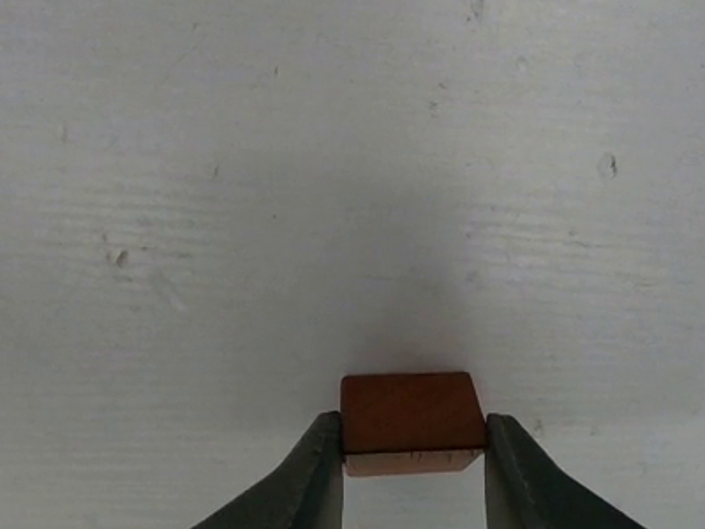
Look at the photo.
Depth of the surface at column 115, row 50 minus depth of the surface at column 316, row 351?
-2.3 centimetres.
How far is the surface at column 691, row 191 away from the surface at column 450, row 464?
7.6 centimetres.
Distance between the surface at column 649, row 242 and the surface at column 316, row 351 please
7.4 centimetres.
